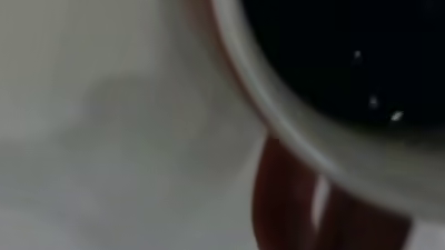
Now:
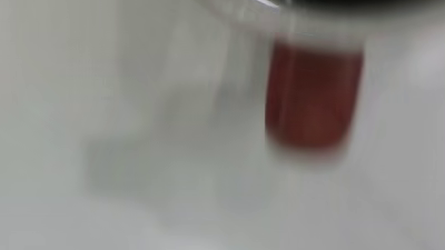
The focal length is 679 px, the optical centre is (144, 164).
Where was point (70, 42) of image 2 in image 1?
out of view
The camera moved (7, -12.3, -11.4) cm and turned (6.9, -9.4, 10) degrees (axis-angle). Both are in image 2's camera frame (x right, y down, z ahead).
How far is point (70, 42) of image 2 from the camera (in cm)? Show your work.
In image 1: out of view, so can't triangulate
Depth by eye ≈ 24.8 cm
